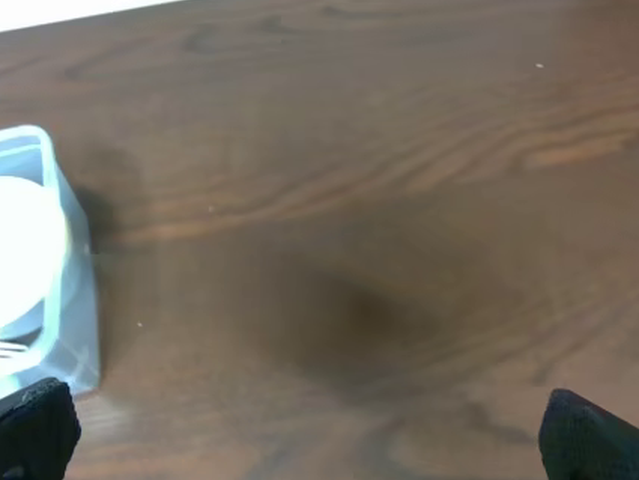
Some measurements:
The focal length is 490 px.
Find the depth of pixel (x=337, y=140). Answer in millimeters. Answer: 462
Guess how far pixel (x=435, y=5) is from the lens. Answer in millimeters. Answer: 571
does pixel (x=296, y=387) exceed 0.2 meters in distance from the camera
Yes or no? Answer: Yes
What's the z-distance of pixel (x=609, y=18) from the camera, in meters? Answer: 0.551
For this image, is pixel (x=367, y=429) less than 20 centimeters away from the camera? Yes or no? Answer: No
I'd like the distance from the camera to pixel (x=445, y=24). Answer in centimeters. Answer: 55.1
